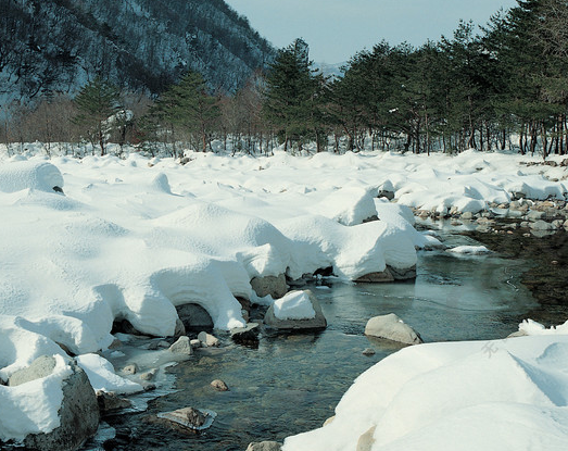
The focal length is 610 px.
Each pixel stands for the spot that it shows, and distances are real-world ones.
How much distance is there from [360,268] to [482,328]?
4153 millimetres

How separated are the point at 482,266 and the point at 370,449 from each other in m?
13.3

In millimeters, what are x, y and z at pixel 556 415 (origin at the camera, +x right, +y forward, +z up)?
(1599, 4082, -1134)

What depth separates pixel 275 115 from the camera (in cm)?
5265

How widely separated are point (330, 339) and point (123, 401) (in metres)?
4.33

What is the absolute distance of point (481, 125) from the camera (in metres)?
55.7

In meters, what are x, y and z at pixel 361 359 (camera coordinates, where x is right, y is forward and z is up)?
(1.15, 10.11, -2.09)

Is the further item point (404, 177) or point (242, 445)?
point (404, 177)

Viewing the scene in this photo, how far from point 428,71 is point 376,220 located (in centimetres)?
3249

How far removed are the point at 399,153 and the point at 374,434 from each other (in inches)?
1996

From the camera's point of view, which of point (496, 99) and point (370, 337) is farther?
point (496, 99)

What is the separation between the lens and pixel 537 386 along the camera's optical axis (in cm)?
513

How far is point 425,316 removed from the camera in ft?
42.4

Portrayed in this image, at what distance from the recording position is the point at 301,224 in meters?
16.6

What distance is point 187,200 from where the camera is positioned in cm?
1793

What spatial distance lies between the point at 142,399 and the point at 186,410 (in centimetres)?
91

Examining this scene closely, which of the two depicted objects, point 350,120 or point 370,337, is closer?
point 370,337

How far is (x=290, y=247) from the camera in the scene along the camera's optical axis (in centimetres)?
1568

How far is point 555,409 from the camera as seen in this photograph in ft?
14.0

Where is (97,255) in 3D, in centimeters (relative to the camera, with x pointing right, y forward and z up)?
(-362, 1148, -59)

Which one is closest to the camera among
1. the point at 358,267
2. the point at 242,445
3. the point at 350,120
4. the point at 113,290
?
the point at 242,445

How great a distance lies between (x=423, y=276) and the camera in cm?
1665

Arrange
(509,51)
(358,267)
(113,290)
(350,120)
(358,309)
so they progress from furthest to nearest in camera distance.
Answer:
(350,120), (509,51), (358,267), (358,309), (113,290)
